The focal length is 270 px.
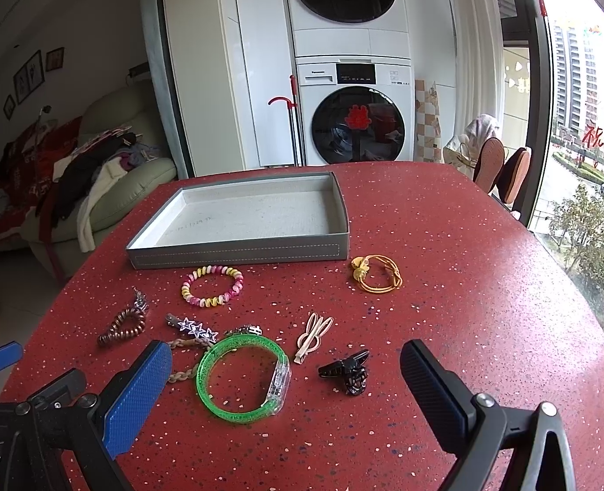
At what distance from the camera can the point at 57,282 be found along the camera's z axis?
3.559 ft

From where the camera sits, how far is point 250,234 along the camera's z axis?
1.211 feet

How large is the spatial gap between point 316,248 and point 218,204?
24.8 cm

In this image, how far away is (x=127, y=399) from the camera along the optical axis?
6.3 centimetres

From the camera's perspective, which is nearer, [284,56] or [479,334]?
[479,334]

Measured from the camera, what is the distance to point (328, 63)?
3.698 feet

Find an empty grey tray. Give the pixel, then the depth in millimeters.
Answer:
[239, 255], 311 millimeters

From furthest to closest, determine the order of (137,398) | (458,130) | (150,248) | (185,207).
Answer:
(458,130) → (185,207) → (150,248) → (137,398)

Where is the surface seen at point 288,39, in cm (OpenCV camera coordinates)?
(-4.9, -105.4, 109.1)

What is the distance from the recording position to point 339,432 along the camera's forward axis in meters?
0.154

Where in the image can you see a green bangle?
[242,378]

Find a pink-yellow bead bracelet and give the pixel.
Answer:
(212,286)

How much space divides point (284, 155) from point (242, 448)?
1483 millimetres

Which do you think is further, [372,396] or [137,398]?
[372,396]

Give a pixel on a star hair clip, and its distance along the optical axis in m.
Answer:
(192,327), 0.232 m

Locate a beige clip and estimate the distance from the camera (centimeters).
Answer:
(313, 336), 22.5 centimeters

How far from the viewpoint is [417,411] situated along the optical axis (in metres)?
0.159

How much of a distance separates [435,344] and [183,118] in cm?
127.5

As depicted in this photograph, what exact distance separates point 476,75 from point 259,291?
136.6 cm

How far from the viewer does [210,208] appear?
1.498 ft

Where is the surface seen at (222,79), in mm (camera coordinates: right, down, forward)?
(-322, -712, 964)

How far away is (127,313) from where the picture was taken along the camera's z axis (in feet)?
0.794

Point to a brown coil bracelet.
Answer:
(122,325)
